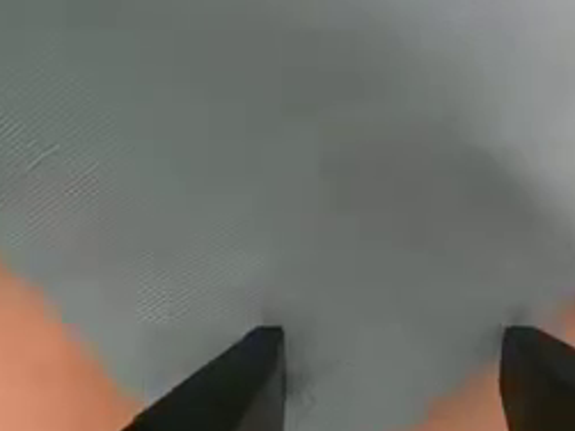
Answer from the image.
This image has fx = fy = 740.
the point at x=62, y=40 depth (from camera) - 106 mm
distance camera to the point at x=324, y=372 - 111 mm
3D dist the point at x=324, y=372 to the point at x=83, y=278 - 38 mm
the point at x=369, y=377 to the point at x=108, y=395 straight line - 39 mm
